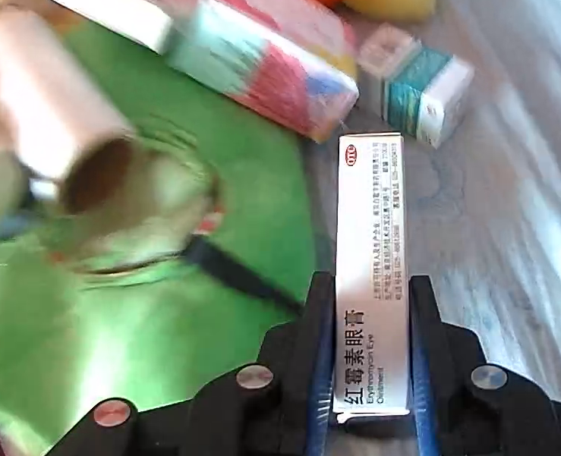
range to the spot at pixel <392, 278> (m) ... 0.101
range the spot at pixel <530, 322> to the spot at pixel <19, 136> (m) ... 0.226
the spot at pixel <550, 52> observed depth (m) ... 0.253
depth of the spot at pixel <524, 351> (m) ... 0.178
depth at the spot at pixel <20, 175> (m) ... 0.168
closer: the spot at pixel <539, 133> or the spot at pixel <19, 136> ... spot at pixel <19, 136>
